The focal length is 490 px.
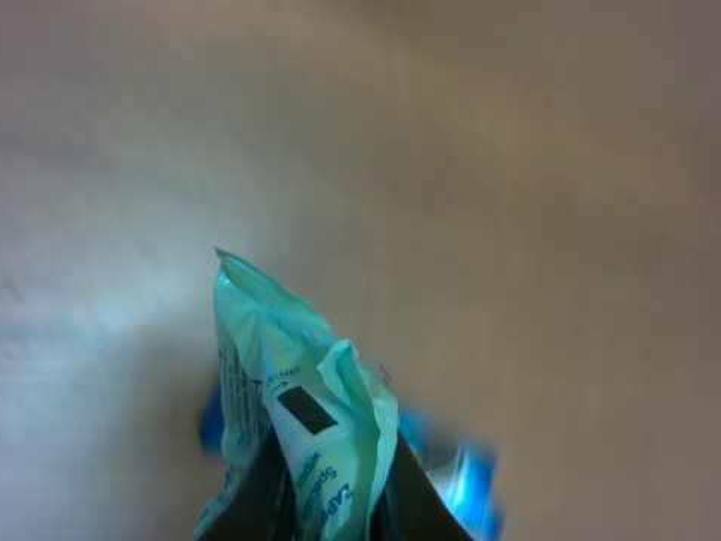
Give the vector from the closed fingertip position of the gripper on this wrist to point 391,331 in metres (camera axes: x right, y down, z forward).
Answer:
(0.026, 0.007, 0.236)

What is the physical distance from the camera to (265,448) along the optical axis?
7.9 centimetres

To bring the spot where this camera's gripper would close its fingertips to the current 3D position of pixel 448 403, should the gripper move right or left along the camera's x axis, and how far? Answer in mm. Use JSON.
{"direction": "right", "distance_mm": 66}

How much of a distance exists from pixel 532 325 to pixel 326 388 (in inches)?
13.13

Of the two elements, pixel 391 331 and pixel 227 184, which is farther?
pixel 391 331

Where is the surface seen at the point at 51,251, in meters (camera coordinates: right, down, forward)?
(-0.169, -0.010, 0.255)

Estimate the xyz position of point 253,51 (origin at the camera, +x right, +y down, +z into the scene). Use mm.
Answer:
(-72, -146, 321)

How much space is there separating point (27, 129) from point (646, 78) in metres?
0.522

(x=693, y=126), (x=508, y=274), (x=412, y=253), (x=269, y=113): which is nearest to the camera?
(x=269, y=113)

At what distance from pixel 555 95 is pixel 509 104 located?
52mm

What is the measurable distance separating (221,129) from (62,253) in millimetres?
119

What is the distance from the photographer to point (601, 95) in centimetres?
44.7

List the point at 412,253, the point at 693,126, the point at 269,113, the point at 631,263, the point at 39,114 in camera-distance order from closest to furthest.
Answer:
the point at 39,114, the point at 269,113, the point at 412,253, the point at 631,263, the point at 693,126

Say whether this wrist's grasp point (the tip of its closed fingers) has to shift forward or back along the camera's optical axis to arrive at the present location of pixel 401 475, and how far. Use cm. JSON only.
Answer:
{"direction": "back", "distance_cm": 2.4}

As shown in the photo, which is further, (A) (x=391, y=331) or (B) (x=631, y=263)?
(B) (x=631, y=263)

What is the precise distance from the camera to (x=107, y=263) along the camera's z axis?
10.46 inches

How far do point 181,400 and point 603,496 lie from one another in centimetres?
32.4

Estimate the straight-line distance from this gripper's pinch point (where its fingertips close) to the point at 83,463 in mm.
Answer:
218

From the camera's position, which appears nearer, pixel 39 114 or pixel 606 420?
pixel 39 114

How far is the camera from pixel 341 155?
1.102ft

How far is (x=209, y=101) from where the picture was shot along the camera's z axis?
0.996 feet

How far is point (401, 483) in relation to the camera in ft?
0.224

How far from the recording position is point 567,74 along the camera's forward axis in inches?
17.16

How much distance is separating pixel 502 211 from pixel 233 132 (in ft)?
0.692

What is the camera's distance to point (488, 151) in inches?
15.33

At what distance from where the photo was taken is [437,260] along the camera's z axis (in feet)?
1.164

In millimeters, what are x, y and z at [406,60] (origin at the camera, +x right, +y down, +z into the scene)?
(34, -159, 370)
